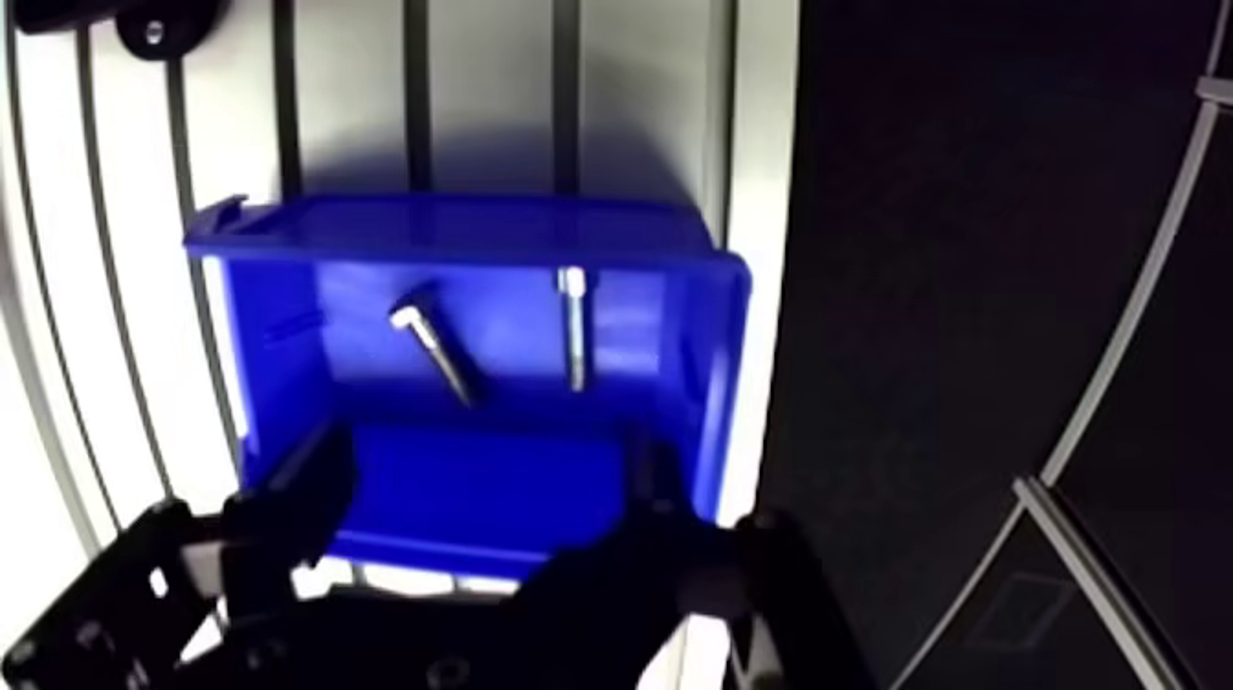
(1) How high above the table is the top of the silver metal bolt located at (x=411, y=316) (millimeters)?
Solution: 21 mm
